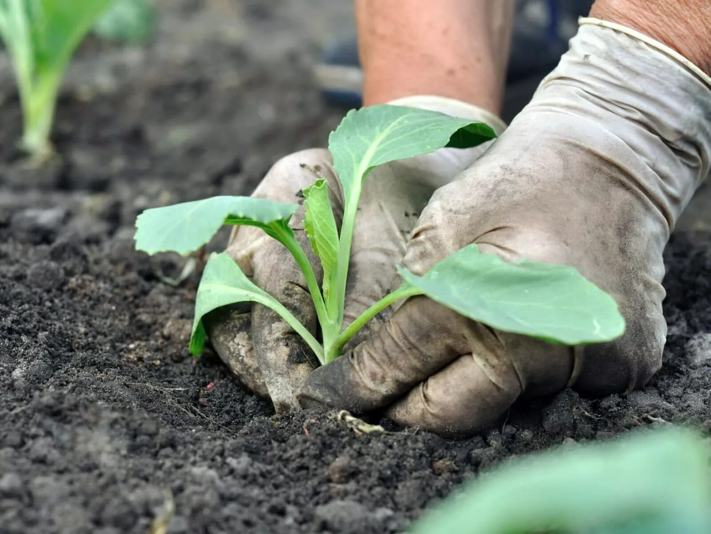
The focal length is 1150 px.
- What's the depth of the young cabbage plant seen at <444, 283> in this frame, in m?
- approx. 0.365 metres
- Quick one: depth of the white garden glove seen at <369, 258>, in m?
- approx. 0.440 metres
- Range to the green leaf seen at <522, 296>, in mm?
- approx. 356 millimetres
